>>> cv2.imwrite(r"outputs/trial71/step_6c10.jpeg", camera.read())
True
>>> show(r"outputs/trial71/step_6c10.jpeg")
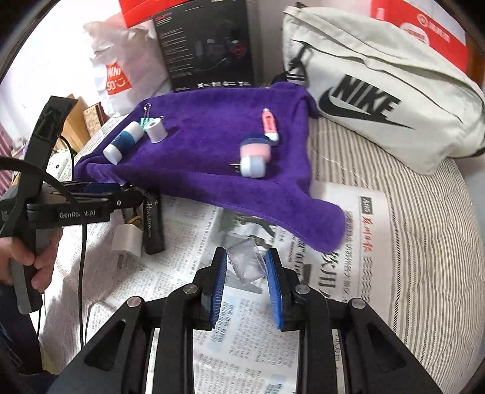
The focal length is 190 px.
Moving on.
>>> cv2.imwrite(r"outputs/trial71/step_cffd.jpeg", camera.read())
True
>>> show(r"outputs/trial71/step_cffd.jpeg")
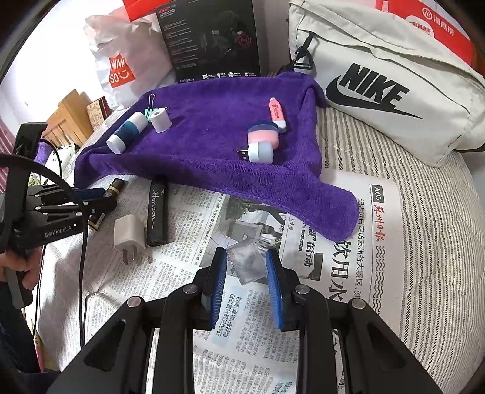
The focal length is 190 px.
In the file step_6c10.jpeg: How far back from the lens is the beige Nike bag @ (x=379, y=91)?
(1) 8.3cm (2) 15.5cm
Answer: 2
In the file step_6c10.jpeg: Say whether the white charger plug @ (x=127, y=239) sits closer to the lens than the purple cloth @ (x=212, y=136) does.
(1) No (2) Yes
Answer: 2
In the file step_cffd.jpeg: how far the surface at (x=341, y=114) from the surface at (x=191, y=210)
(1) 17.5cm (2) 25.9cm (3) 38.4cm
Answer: 2
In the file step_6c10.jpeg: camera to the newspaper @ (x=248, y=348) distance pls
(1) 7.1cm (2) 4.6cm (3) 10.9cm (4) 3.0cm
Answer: 3
